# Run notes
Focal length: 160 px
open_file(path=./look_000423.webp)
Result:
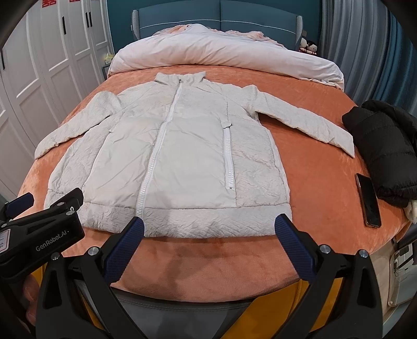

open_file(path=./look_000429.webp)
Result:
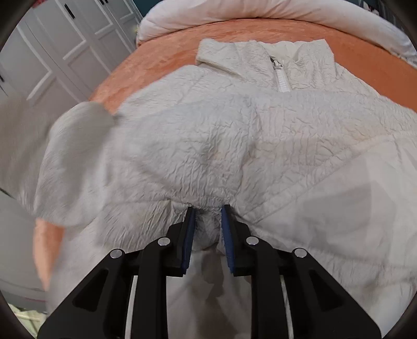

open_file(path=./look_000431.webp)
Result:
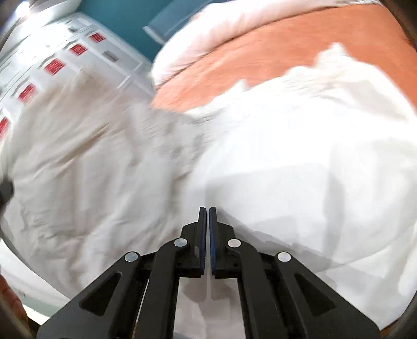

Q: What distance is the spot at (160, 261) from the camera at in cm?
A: 6.2 centimeters.
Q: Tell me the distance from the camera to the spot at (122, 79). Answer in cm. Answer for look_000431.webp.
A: 144.9 centimeters.
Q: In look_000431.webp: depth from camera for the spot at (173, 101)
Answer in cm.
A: 64.1 centimeters.
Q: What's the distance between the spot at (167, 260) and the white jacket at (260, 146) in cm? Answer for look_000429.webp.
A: 10.1 centimeters.
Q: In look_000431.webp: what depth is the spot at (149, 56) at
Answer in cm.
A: 172.3 centimeters.
